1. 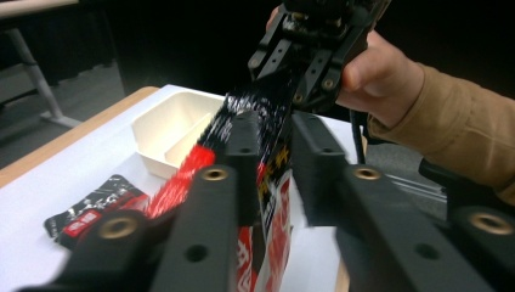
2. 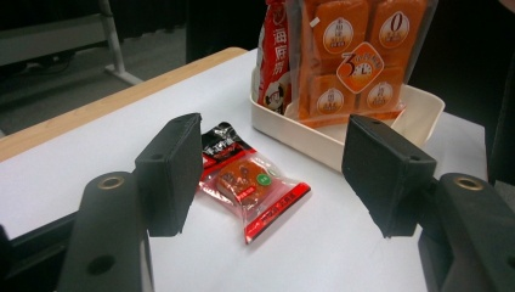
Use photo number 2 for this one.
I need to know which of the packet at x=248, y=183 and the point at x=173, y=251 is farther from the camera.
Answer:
packet at x=248, y=183
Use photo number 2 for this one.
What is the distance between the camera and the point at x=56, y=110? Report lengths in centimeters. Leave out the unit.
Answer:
145.3
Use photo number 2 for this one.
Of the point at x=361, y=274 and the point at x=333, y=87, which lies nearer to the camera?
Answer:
point at x=361, y=274
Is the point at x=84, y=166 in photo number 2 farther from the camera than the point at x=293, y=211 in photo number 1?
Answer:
No.
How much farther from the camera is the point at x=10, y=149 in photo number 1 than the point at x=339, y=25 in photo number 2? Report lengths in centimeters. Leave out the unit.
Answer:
121.5
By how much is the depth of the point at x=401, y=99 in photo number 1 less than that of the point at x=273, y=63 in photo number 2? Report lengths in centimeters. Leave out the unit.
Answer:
7.6
